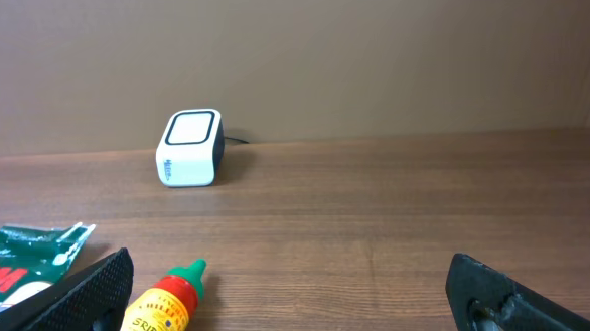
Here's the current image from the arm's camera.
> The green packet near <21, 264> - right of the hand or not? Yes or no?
no
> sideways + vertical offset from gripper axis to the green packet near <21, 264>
0.29 m left, then 0.19 m down
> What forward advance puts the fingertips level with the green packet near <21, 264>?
around 0.19 m
